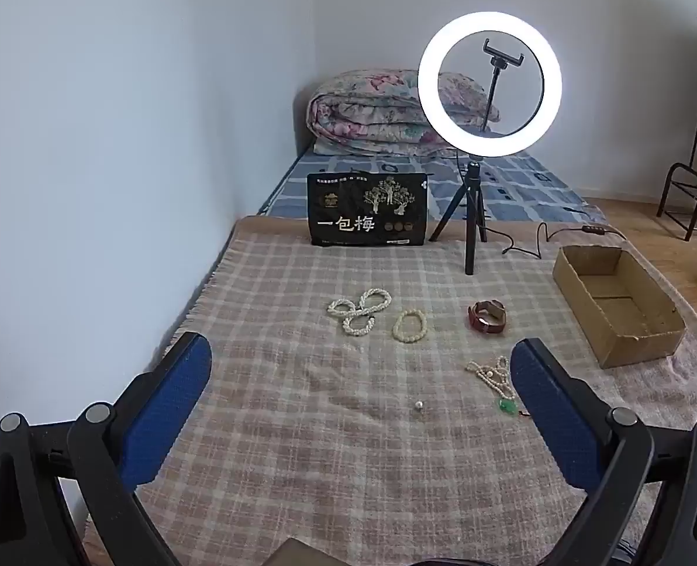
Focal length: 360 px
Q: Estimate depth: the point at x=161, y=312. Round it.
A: around 0.50 m
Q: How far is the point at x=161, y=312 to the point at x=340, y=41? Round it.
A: around 1.55 m
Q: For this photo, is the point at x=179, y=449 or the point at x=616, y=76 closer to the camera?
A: the point at x=179, y=449
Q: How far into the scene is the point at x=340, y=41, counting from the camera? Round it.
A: around 1.45 m
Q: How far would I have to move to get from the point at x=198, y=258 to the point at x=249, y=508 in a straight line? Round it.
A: around 0.44 m
